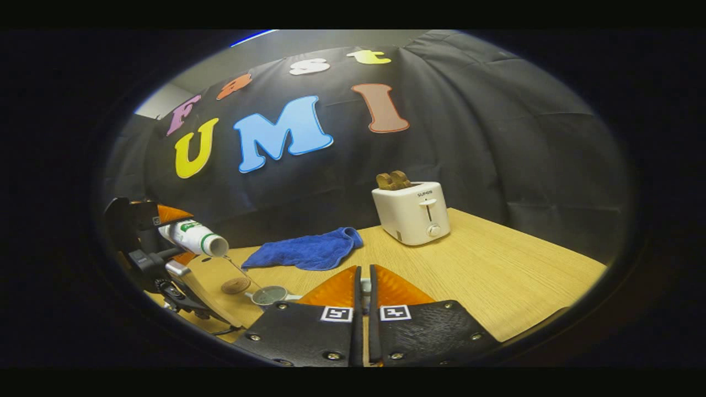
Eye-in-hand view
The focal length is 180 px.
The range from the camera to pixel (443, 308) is 6.9 cm.
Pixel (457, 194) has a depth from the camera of 54.3 cm.
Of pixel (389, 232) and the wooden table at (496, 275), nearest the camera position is the wooden table at (496, 275).
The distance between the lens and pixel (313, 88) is 49.6 cm.
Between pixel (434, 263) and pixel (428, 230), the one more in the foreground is pixel (434, 263).
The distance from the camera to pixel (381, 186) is 47.3 cm.
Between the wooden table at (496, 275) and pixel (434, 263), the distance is 12.2 cm.
